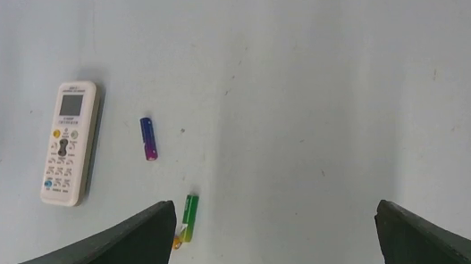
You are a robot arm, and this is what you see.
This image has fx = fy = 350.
### Tell me how long the remote is, end to end.
(A) 25.4 cm
(B) 12.8 cm
B

